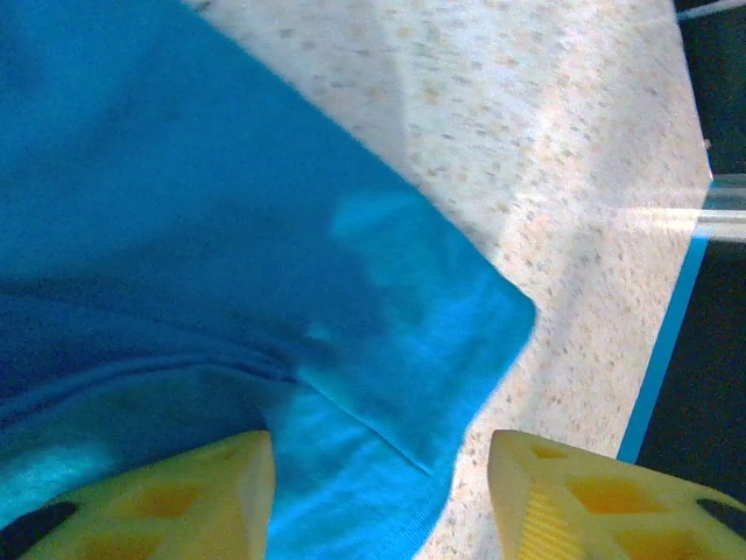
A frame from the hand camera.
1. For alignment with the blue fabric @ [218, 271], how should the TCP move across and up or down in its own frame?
Translate 31 mm left and 36 mm up.
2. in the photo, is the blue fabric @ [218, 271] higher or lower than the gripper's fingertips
In the photo, the blue fabric @ [218, 271] appears higher than the gripper's fingertips.
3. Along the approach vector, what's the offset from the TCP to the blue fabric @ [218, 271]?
The blue fabric @ [218, 271] is 11 mm ahead.
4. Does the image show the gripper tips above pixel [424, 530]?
Yes.
